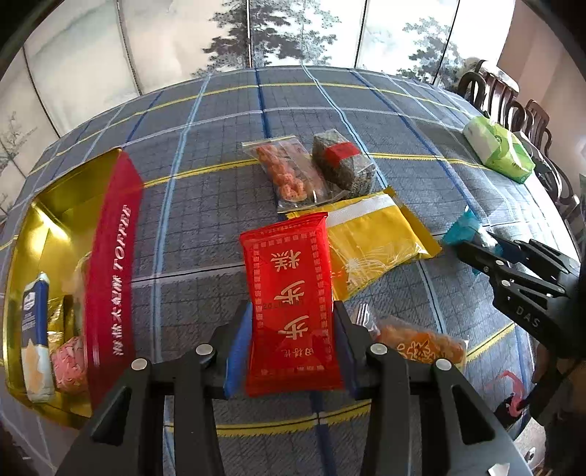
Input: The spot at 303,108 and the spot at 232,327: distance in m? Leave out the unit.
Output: 0.291
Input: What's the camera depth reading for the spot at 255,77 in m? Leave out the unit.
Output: 0.335
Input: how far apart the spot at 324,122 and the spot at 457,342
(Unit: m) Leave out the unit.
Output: 0.272
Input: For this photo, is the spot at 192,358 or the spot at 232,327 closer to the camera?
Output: spot at 192,358
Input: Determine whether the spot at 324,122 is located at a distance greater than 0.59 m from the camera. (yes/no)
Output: No
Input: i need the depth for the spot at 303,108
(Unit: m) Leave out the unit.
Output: 0.267
